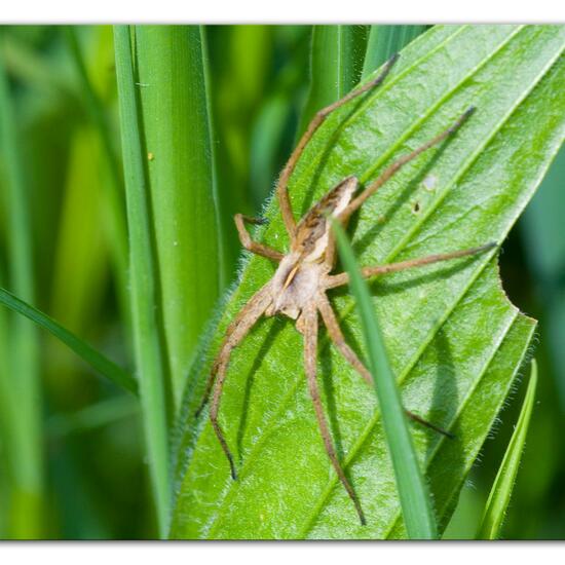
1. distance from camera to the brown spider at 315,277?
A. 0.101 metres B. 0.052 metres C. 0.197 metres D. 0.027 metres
A
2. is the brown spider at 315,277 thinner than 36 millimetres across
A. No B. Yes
B
